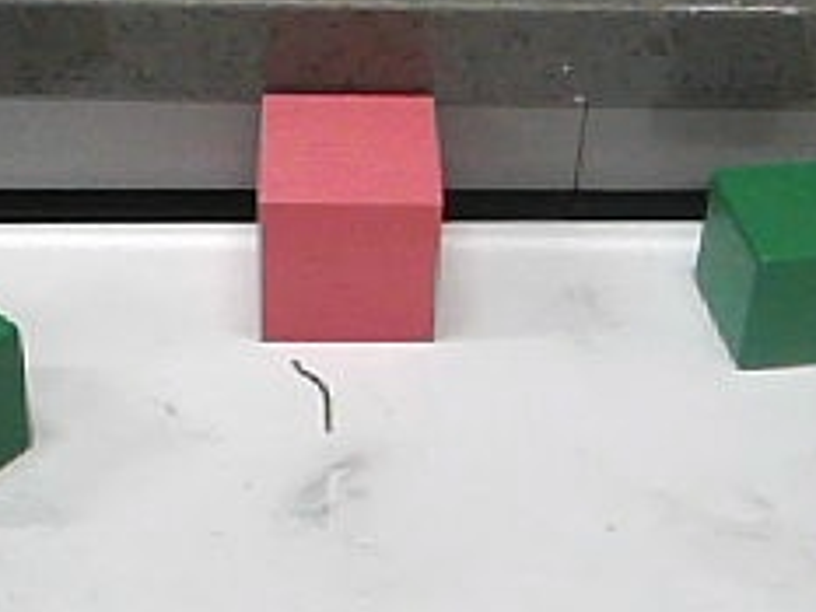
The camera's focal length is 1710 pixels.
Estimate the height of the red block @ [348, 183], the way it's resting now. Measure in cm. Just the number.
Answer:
6.1
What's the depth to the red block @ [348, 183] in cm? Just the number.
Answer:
55.2
